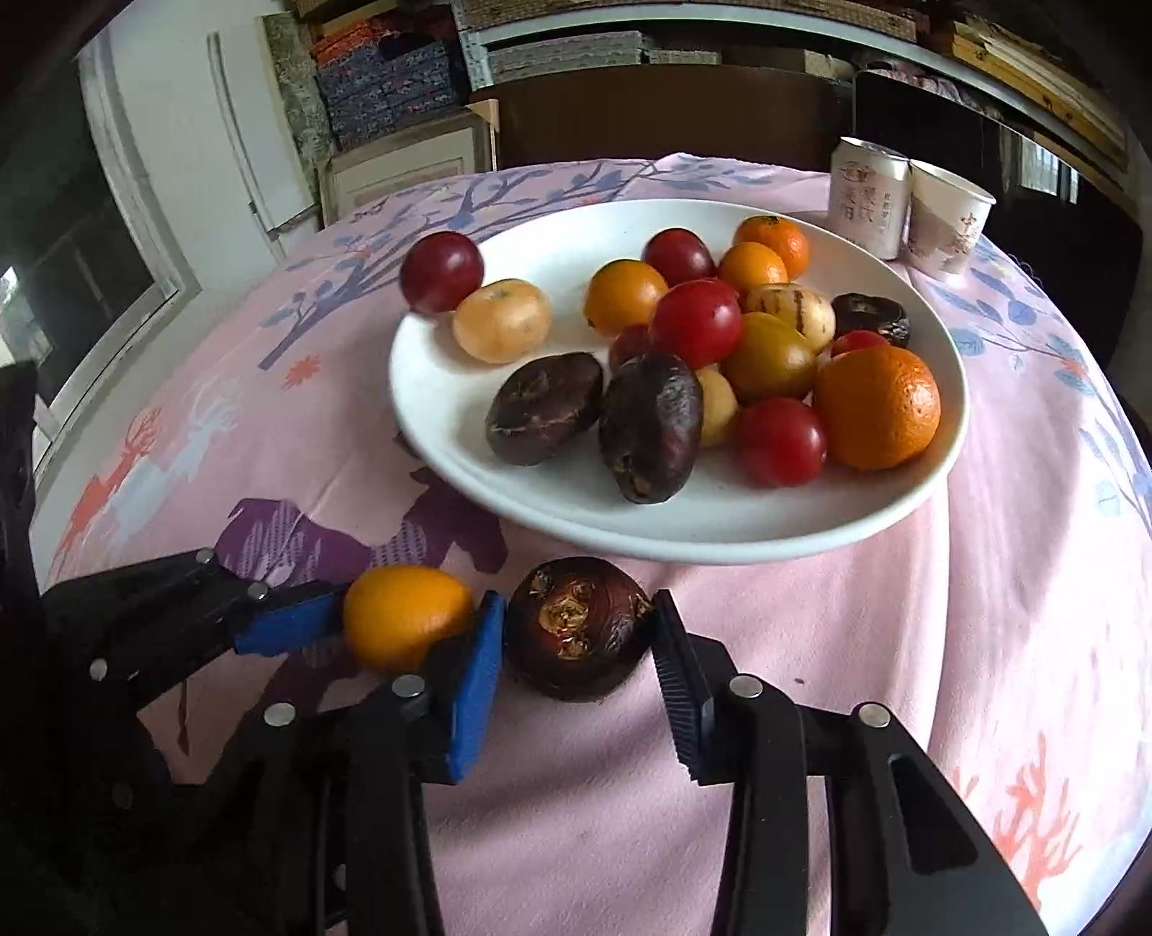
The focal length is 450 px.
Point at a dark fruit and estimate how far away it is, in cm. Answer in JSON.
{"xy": [577, 631], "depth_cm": 10.9}
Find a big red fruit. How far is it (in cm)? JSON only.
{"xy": [698, 323], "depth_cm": 12.8}
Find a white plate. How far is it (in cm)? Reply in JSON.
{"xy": [721, 521], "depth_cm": 13.1}
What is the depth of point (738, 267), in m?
0.18
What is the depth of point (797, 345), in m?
0.14
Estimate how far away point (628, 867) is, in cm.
8.6
